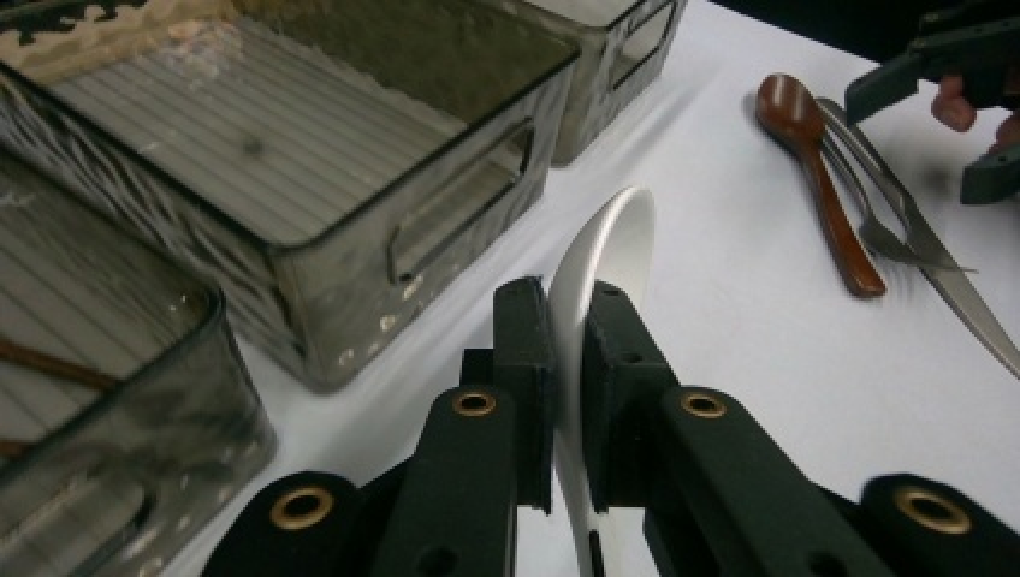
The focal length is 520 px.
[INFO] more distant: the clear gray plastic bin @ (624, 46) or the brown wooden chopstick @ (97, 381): clear gray plastic bin
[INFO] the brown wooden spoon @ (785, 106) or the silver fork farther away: brown wooden spoon
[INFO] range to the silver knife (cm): 26.2
